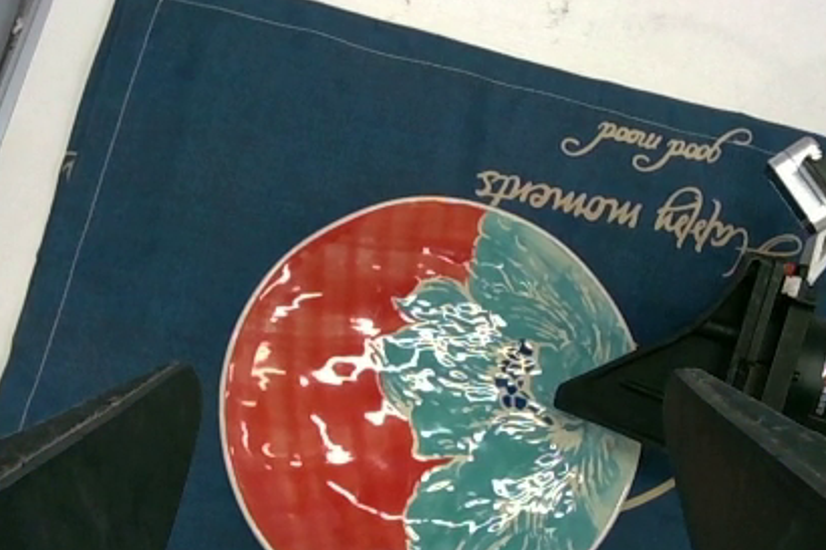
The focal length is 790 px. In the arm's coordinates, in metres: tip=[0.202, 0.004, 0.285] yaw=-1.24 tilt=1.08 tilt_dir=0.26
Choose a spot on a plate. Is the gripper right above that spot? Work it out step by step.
Plate: pixel (369, 399)
Where the gripper would land: (385, 420)
Error right in the picture ≈ -0.009 m
Error up in the picture ≈ 0.011 m
Picture right, in the arm's axes = (cos(yaw), sin(yaw)) = (cos(-1.24), sin(-1.24)) = (0.325, -0.946)
Picture up, in the arm's axes = (-sin(yaw), cos(yaw)) = (0.946, 0.325)
Move = error right × picture right + error up × picture up = -0.009 × (0.325, -0.946) + 0.011 × (0.946, 0.325) = (0.007, 0.012) m
New position = tip + move = (0.202, 0.004) + (0.007, 0.012) = (0.209, 0.016) m
Distance to move = √(0.007² + 0.012²) = 0.014 m
Lined up (within 0.02 m)? 0.014 < 0.02, so yes
